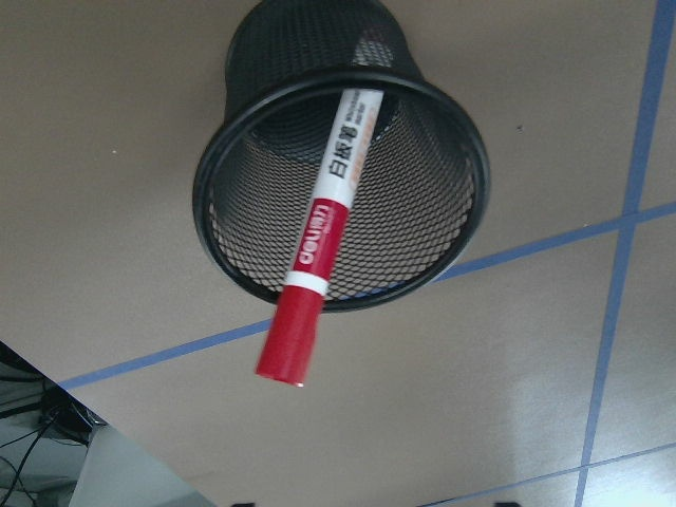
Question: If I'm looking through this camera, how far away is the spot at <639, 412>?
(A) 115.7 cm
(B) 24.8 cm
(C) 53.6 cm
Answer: (C)

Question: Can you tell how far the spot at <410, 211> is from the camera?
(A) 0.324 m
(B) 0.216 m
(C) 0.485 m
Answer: (B)

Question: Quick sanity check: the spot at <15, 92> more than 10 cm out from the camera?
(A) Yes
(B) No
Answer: (A)

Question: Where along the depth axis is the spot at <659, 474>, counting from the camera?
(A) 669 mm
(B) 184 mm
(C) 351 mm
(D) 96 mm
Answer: (A)

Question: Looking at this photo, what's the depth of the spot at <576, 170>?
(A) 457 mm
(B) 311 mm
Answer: (B)

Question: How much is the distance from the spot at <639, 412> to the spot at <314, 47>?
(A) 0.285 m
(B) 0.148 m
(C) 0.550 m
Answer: (C)

